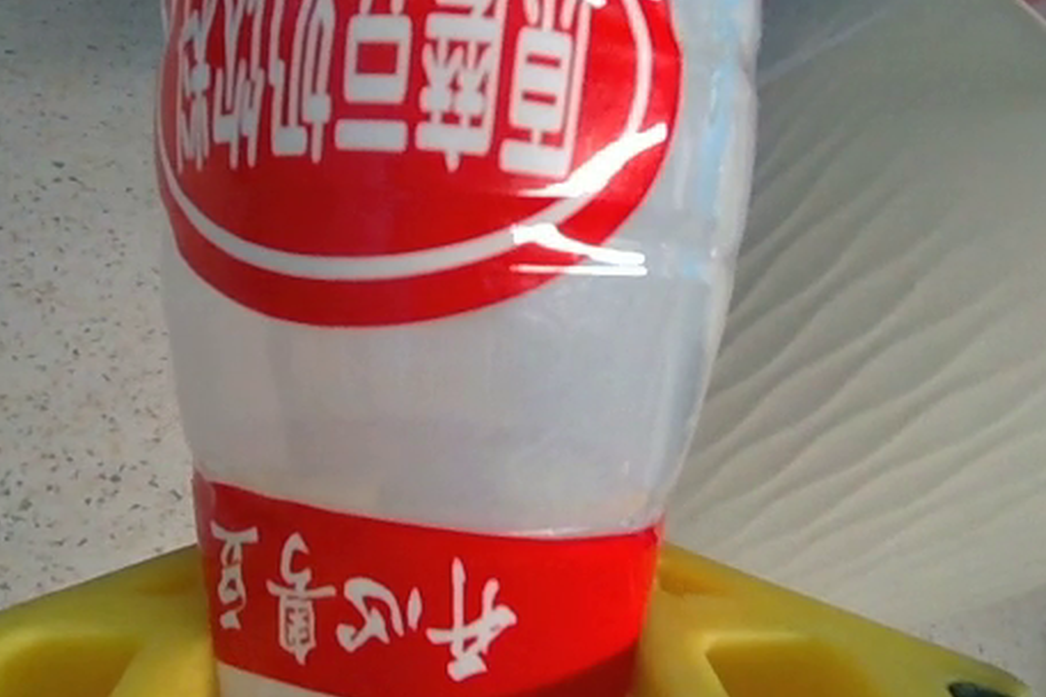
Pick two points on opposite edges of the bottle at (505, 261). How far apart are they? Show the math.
Physical size: about 4.3 cm
Endpoints: (166, 261), (730, 261)
Size in the image = 730 - 166 = 564 px
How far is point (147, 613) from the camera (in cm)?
7.2
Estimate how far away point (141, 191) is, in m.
0.379
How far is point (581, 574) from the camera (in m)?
0.064
